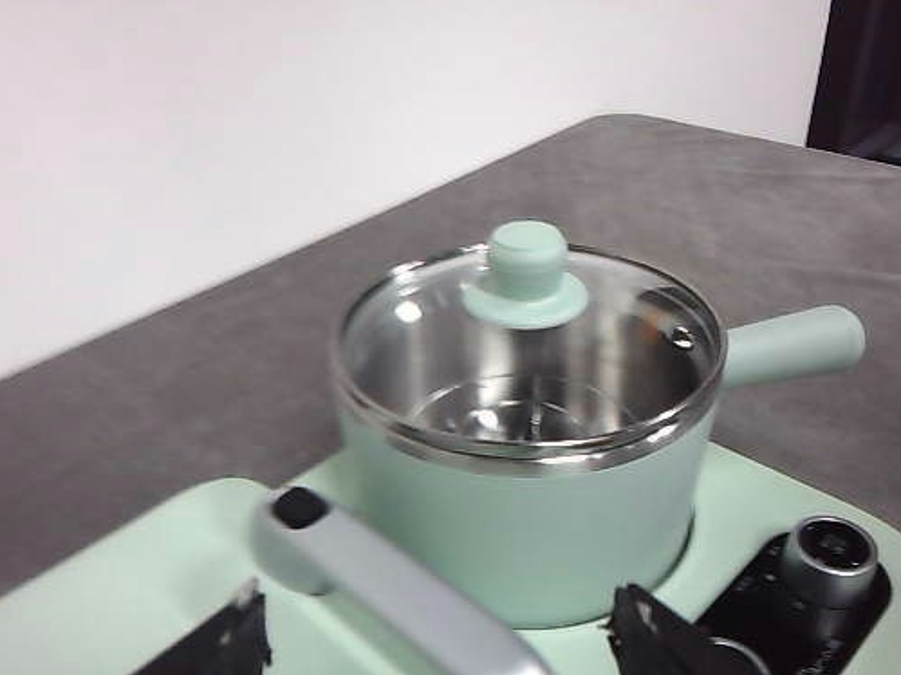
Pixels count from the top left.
To line the gripper up with the chrome handle at [417, 636], it needs to move 7 mm left.
Seen from the wrist camera, the small steamer at [520, 499] is offset from the fingertips by 27 mm right.
Seen from the camera, the chrome handle at [417, 636] lies at a depth of 241 mm.
In end-effector coordinates, the vertical delta from the gripper's pointing axis to the chrome handle at [417, 636] is 73 mm down.
The along-axis distance from the fingertips to the small steamer at [520, 499] works out to 150 mm.
